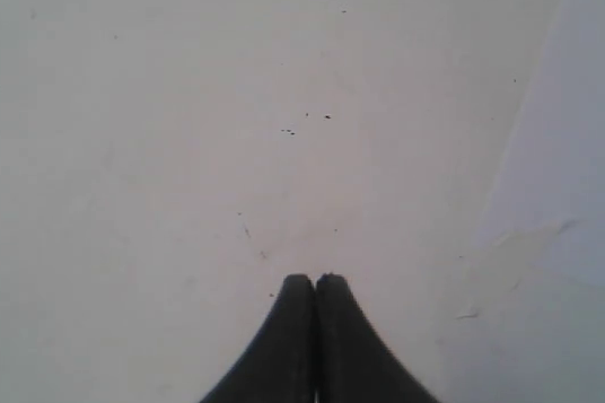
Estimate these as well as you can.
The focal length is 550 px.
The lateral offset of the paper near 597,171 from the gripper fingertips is 138 mm to the right.
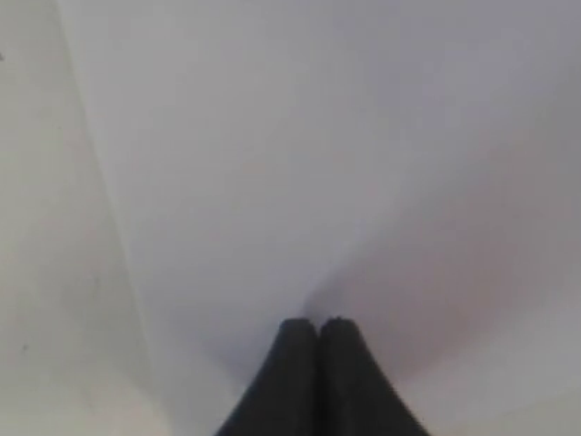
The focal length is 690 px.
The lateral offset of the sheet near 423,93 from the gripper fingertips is 19 mm to the right.
